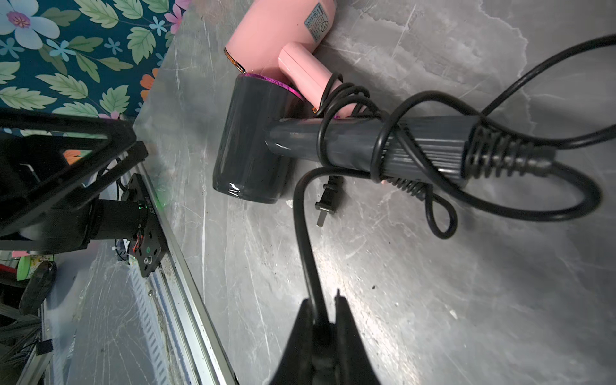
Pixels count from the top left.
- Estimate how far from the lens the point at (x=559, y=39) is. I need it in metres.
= 0.156
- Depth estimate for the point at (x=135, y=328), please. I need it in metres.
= 0.376
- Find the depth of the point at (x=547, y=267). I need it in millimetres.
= 142
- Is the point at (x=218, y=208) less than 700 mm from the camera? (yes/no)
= yes
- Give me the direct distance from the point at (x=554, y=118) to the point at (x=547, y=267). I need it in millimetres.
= 96
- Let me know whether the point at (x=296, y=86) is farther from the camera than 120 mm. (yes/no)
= yes
